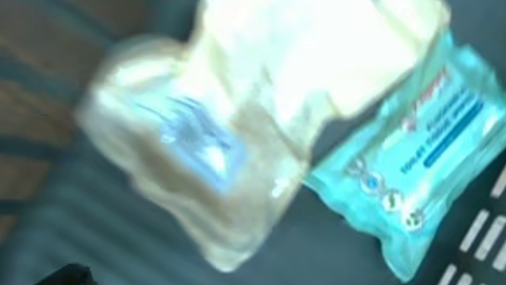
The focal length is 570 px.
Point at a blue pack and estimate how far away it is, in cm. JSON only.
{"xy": [392, 178], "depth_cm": 33.0}
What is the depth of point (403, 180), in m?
0.329
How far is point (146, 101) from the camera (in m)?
0.322
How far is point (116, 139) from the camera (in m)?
0.331
